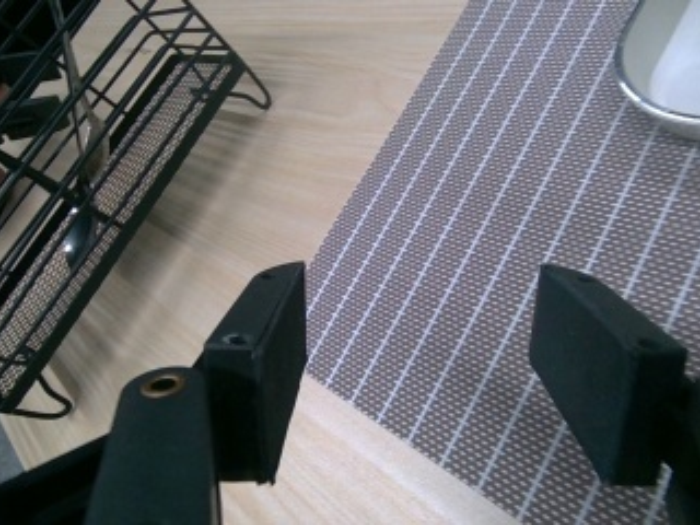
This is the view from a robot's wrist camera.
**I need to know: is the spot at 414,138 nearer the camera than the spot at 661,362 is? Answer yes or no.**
No.

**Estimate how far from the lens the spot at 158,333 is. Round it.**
24 centimeters.

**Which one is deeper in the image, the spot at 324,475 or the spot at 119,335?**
The spot at 119,335.

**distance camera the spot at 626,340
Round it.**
7 centimeters.

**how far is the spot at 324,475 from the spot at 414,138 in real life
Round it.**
13 centimeters.

